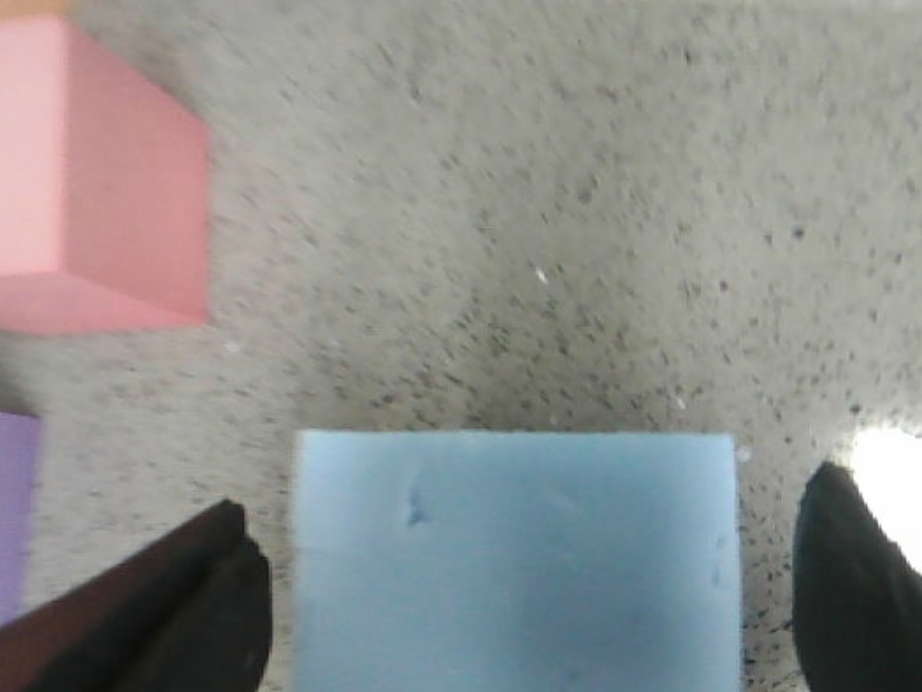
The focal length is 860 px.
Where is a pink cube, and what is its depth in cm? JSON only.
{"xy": [99, 162], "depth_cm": 20.8}
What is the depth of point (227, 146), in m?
0.26
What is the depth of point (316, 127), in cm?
25.3
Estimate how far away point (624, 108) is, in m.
0.24
